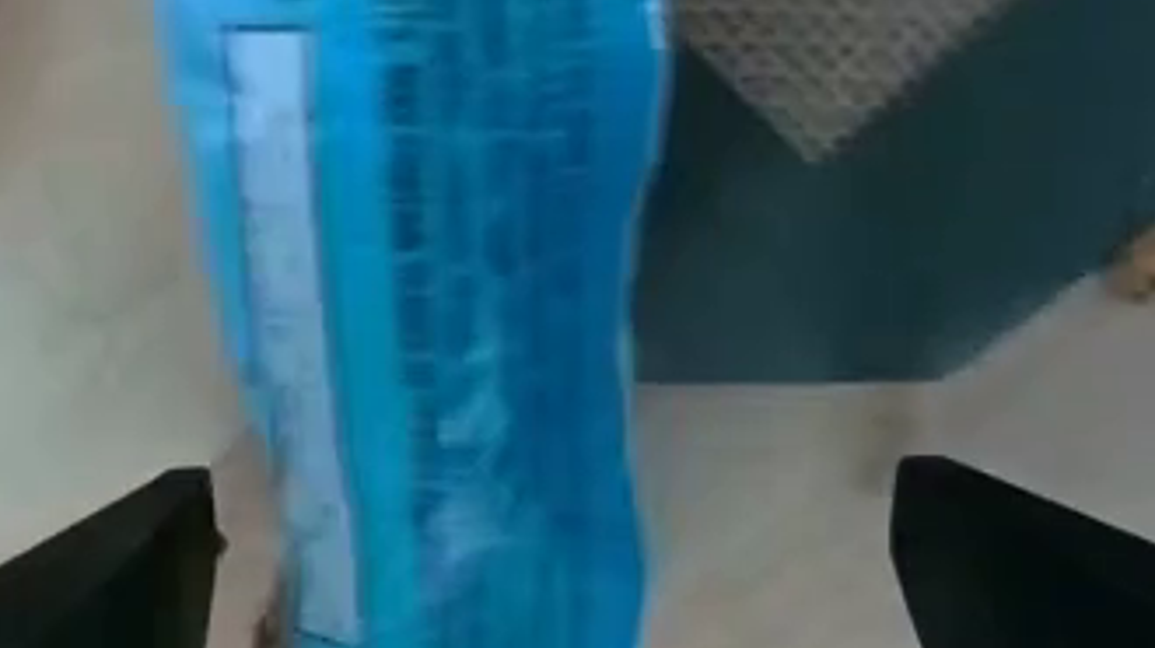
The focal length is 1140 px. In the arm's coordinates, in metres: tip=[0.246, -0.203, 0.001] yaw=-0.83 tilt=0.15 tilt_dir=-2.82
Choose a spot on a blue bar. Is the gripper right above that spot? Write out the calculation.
Blue bar: pixel (418, 183)
Going straight down, the gripper lands at: (547, 495)
Gap right in the picture ≈ -0.010 m
Gap up in the picture ≈ 0.041 m
Picture right, in the arm's axes = (cos(yaw), sin(yaw)) = (cos(-0.83), sin(-0.83)) = (0.675, -0.738)
Picture up, in the arm's axes = (-sin(yaw), cos(yaw)) = (0.738, 0.675)
Move = gap right × picture right + gap up × picture up = -0.010 × (0.675, -0.738) + 0.041 × (0.738, 0.675) = (0.024, 0.035) m
Target = tip + move = (0.246, -0.203) + (0.024, 0.035) = (0.270, -0.168) m
Distance to move = √(0.024² + 0.035²) = 0.042 m
Lined up (within 0.02 m)? 0.042 ≥ 0.02, so no
